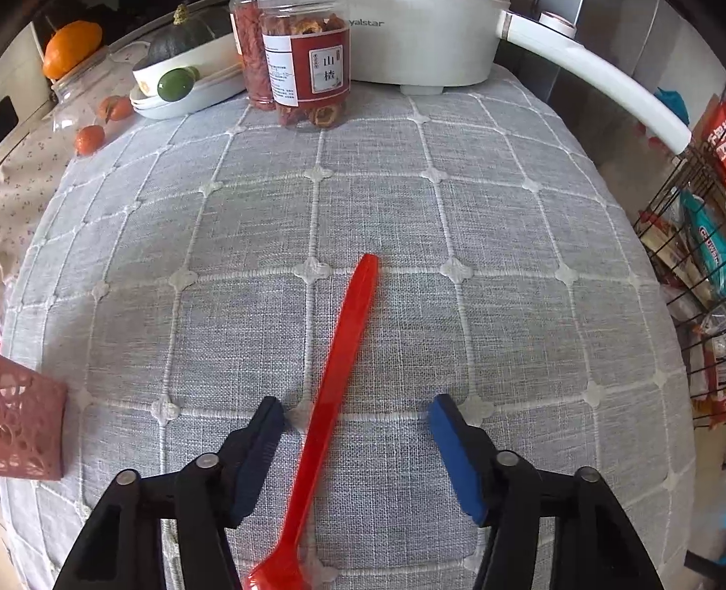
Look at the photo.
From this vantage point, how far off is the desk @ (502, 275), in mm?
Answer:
143 millimetres or so.
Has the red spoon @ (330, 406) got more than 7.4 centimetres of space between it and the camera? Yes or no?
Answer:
Yes.
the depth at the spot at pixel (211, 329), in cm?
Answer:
I'd say 12.9 centimetres.
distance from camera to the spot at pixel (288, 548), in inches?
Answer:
The depth is 3.3 inches.
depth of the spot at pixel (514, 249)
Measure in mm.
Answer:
Its depth is about 150 millimetres.
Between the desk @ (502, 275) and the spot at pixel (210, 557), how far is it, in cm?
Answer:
16.0 centimetres or so.
